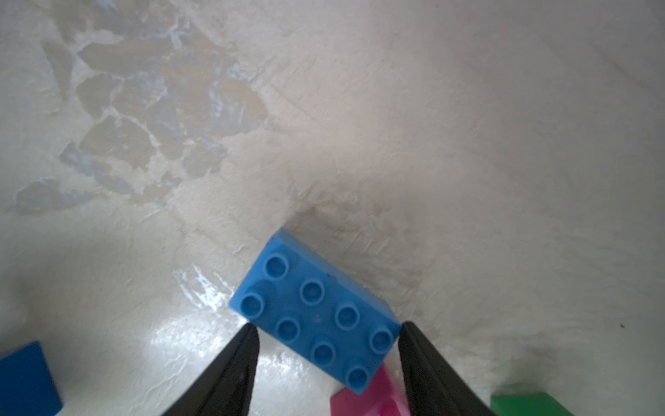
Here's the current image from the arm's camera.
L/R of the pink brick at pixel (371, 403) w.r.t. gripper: Right.
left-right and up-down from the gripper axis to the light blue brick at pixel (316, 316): Left: 5 millimeters, up: 12 millimeters.
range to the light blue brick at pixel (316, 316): 90 millimeters.
